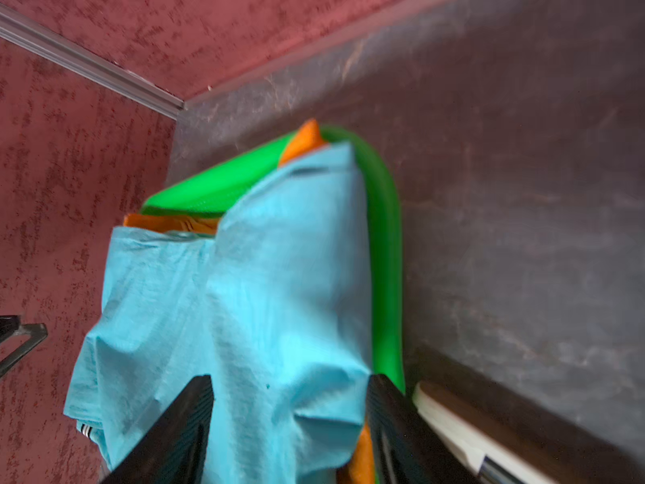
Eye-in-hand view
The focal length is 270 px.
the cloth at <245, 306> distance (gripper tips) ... 0.071 metres
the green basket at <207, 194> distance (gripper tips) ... 0.221 metres
